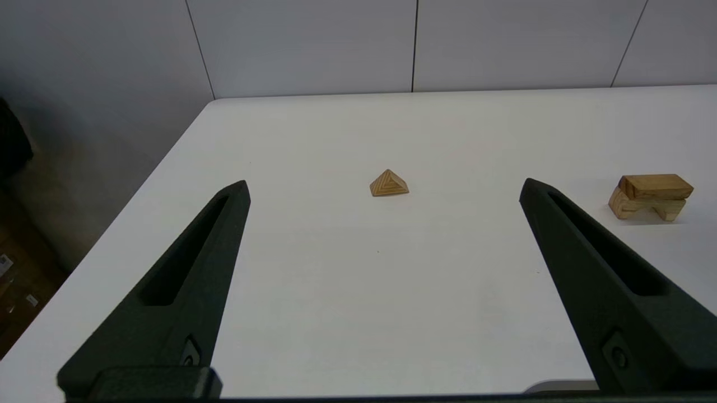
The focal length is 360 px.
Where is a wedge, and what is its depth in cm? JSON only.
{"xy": [389, 183], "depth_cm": 46.0}
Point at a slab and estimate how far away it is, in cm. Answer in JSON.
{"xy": [656, 187], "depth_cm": 38.9}
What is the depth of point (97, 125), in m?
0.77
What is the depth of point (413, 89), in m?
0.71
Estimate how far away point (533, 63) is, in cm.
68.4
